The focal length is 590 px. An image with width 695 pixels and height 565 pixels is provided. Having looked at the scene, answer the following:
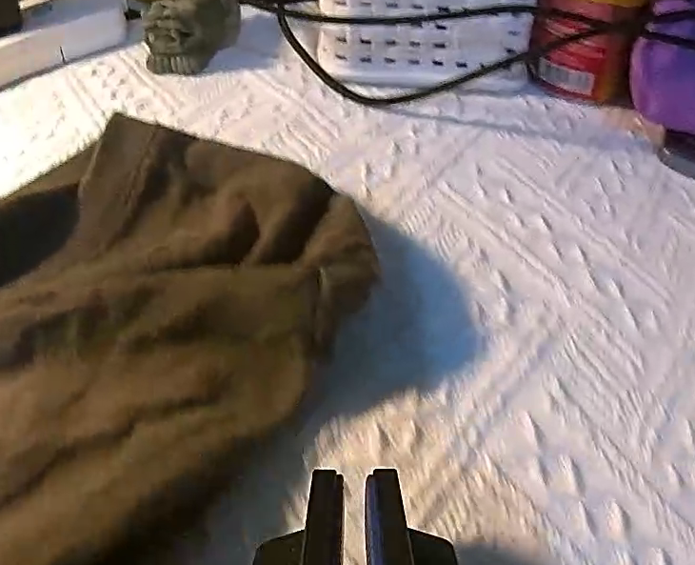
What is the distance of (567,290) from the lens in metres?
0.18

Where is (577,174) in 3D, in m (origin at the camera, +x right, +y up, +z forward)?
(0.091, 0.044, 0.218)

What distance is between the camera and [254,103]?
0.25 m

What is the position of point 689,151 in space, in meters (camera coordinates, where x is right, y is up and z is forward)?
(0.149, 0.060, 0.222)

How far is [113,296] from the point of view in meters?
0.15

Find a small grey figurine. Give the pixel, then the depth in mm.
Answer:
[193,28], 257 mm

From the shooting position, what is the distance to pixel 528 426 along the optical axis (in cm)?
14.7

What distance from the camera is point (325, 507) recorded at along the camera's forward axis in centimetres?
9.9

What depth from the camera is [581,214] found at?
0.665ft

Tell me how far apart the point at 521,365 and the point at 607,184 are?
10.0cm

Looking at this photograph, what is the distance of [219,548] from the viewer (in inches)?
4.94

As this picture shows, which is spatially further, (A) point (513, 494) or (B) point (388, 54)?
(B) point (388, 54)

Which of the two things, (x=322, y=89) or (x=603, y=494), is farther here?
(x=322, y=89)

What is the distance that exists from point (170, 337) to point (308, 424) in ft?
0.14

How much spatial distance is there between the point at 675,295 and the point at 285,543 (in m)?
0.15

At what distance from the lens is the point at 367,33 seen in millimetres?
238

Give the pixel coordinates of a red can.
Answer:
[591, 49]

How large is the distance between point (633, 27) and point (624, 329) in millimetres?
138

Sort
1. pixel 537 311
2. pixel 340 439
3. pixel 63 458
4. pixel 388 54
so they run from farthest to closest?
pixel 388 54 > pixel 537 311 > pixel 340 439 > pixel 63 458
